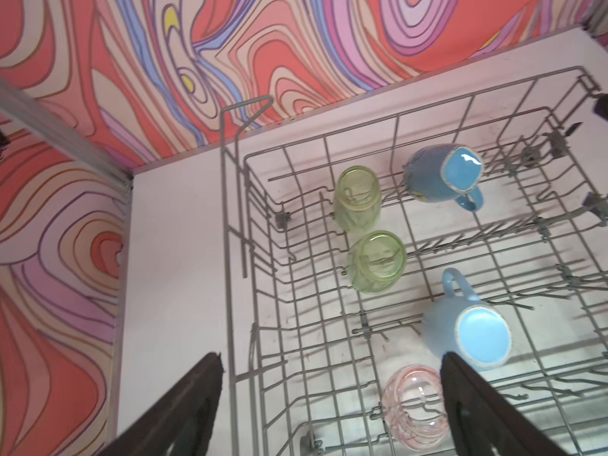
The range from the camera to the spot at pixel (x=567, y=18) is 53.8 cm.
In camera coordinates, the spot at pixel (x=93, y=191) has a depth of 61.7 cm.
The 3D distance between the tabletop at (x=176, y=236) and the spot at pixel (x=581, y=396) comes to 71.3 cm.
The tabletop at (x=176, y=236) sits 56.4 cm from the camera.
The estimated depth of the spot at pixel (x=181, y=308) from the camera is 50.2 cm.
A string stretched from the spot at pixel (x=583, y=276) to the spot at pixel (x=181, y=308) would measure 65.0 cm.
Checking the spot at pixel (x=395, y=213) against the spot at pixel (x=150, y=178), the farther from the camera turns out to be the spot at pixel (x=150, y=178).
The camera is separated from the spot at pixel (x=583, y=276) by 32.0 cm.
